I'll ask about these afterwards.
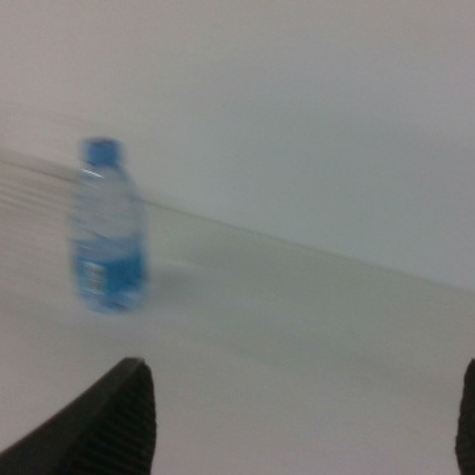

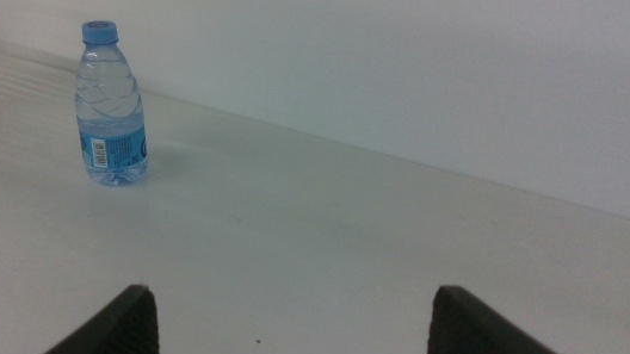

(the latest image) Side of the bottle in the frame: left.
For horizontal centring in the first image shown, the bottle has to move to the right.
